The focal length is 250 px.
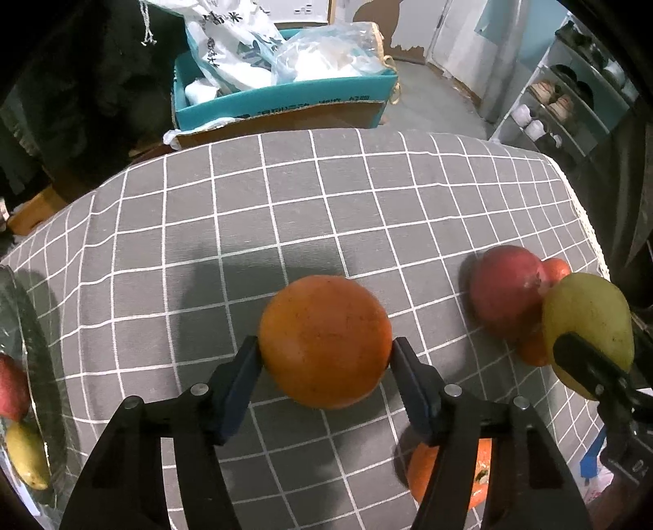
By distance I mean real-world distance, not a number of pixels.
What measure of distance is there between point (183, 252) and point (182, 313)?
4.1 cm

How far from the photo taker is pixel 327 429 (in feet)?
0.434

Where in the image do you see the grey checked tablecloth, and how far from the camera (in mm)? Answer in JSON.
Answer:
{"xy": [285, 211], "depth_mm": 173}

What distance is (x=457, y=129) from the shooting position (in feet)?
2.837

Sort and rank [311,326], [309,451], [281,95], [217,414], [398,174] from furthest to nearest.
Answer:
[281,95] → [398,174] → [309,451] → [311,326] → [217,414]

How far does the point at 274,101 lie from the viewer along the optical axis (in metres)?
0.279

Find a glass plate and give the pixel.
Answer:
(37, 350)

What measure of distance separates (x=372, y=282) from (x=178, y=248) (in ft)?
0.447

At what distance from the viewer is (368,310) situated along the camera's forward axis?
0.105m

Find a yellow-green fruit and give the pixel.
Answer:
[27,457]

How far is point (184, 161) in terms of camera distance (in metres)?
0.162

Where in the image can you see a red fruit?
(13,392)

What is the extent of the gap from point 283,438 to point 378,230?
157 mm

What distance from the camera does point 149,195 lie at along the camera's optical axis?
15.2cm

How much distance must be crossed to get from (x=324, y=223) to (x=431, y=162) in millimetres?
121

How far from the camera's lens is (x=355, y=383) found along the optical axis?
95mm

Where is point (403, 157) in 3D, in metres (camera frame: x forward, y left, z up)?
(0.193, -0.069, 0.103)

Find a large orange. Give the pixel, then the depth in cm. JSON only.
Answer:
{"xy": [323, 341], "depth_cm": 9.4}

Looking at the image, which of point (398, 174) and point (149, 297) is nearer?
point (149, 297)

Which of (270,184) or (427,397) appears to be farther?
(270,184)

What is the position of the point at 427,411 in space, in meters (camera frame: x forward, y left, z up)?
(0.067, -0.033, -0.044)

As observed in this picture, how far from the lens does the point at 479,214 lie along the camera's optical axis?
20.4 cm
